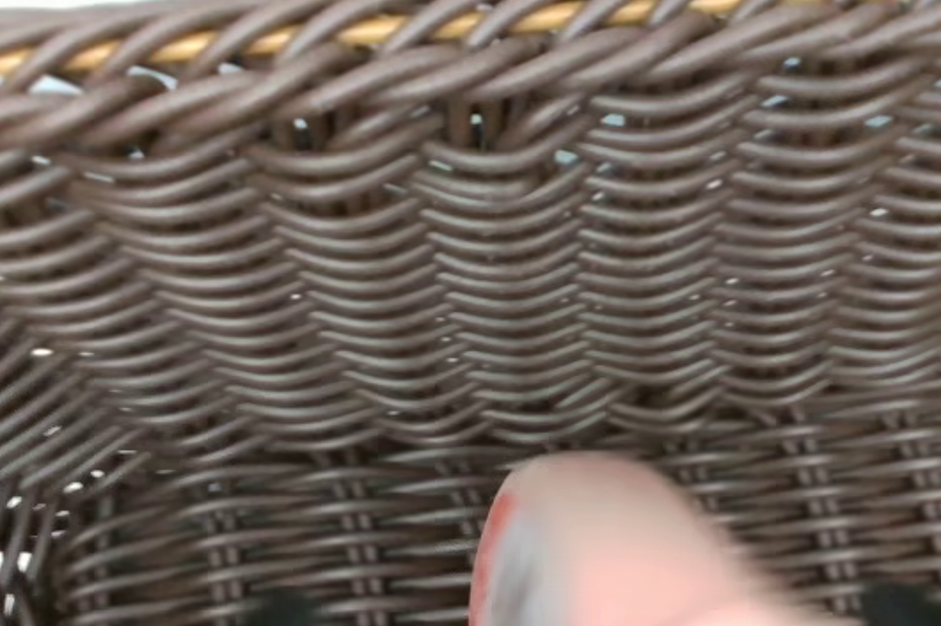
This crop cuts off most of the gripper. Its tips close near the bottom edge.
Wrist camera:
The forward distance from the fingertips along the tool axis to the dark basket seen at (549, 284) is 50mm.
